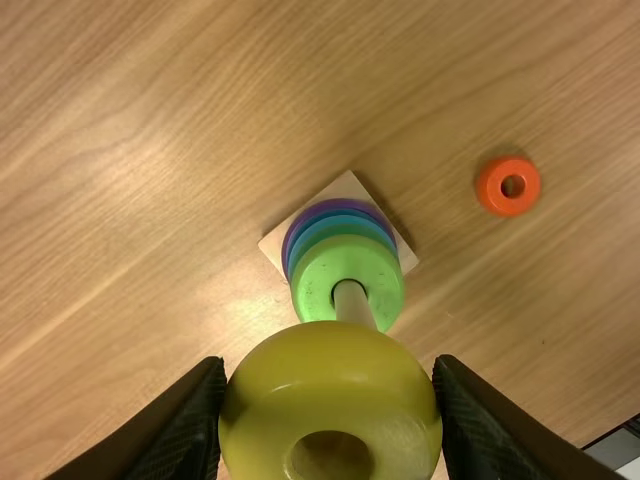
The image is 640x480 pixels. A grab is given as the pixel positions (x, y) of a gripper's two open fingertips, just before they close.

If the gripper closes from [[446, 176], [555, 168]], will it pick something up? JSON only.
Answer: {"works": true}

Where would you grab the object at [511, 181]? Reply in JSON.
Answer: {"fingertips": [[494, 228], [508, 142]]}

